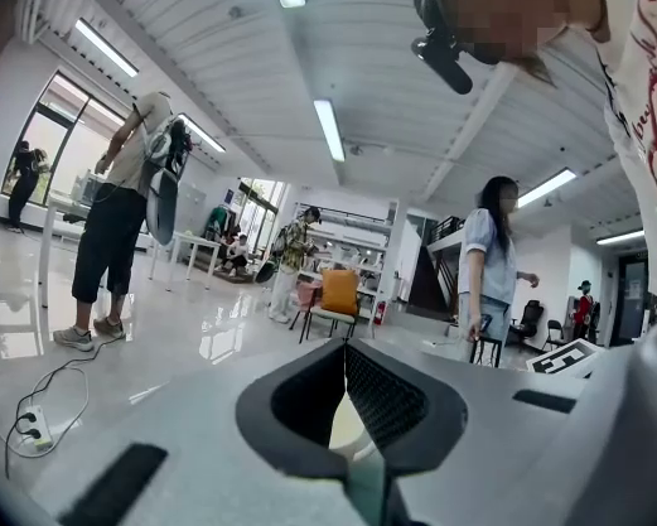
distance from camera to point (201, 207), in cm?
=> 450.5
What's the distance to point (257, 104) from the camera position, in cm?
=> 225.7
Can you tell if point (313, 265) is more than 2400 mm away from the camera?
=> yes
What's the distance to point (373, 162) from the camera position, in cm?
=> 313.8
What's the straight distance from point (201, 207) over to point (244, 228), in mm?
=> 1309
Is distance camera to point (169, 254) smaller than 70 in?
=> no
